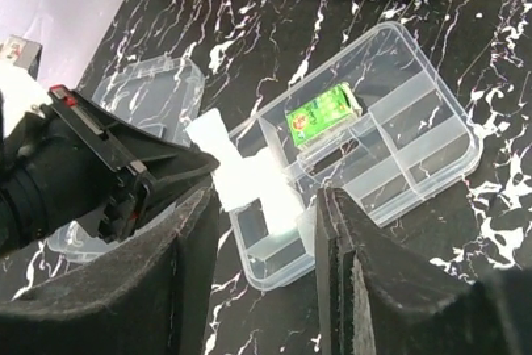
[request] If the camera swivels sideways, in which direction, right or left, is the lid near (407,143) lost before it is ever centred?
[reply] left
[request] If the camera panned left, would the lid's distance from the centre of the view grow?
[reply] yes
